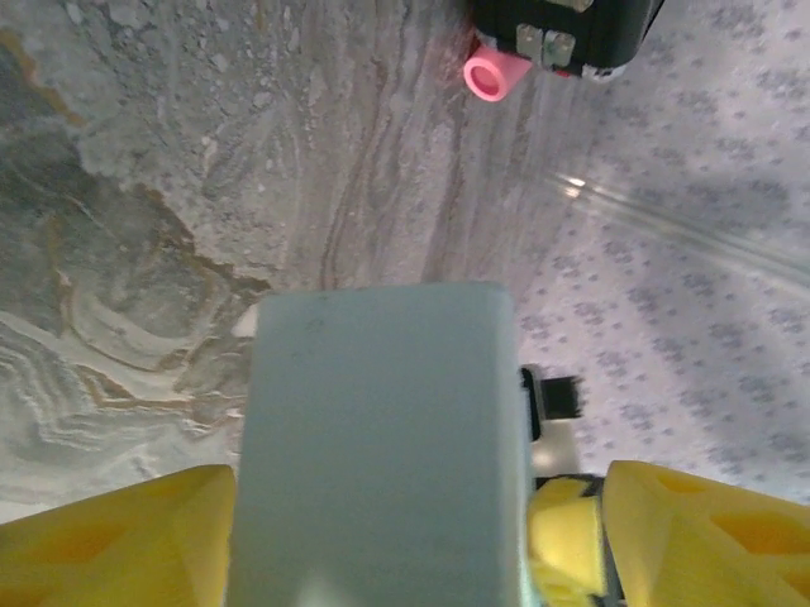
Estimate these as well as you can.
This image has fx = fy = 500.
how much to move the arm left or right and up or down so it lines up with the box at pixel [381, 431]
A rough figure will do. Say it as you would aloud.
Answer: Left by seven millimetres; up by fourteen millimetres
